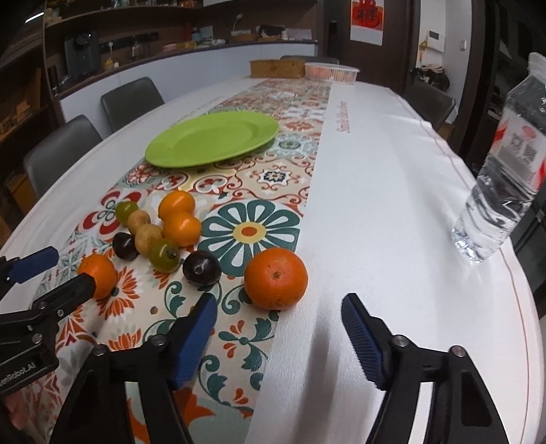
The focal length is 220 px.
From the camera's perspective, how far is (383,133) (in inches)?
14.66

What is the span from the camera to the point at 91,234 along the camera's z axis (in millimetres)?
203

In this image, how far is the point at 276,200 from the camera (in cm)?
22.5

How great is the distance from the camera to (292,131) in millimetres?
360

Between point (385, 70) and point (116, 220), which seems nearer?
point (116, 220)

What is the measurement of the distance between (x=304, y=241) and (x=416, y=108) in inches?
28.79

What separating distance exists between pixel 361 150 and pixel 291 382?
315 mm

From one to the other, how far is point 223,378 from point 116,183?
0.316 m

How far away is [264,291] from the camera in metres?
0.126

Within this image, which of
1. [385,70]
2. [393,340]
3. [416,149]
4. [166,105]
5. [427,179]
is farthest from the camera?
[385,70]

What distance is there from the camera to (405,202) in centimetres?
22.2

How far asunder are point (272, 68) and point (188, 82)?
86.2 cm

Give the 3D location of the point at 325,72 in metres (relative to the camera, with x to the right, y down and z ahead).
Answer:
(0.228, -0.670, 0.806)

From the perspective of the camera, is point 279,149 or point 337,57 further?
point 337,57

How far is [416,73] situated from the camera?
1.391 metres

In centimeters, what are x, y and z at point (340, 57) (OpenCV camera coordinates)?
(67.2, -170.7, 173.7)

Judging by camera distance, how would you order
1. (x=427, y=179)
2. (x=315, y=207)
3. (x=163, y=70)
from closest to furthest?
(x=315, y=207) < (x=427, y=179) < (x=163, y=70)

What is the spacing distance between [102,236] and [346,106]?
0.588m

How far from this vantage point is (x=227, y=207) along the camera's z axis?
22.0 cm

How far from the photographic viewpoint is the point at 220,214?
213mm

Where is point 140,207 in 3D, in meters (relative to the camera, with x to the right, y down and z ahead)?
(-0.157, -0.019, 0.229)

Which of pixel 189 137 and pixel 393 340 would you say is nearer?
pixel 393 340

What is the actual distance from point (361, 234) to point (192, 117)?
18.92 inches
